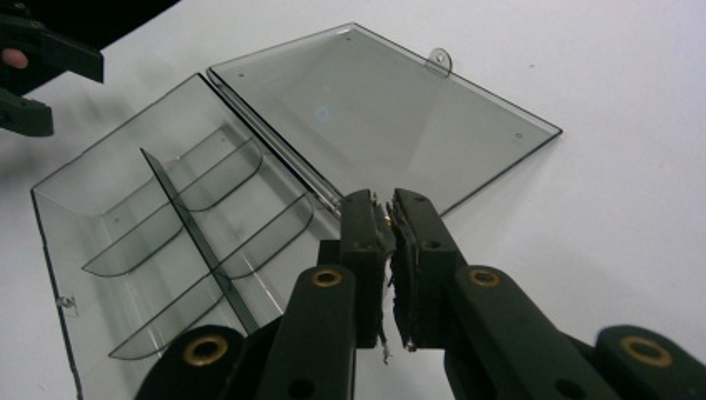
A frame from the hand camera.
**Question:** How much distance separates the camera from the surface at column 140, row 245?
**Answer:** ~212 millimetres.

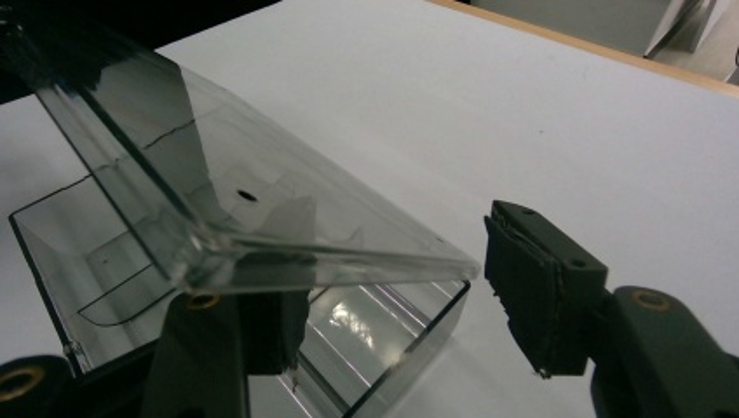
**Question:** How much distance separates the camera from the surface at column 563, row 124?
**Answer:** ~272 millimetres.

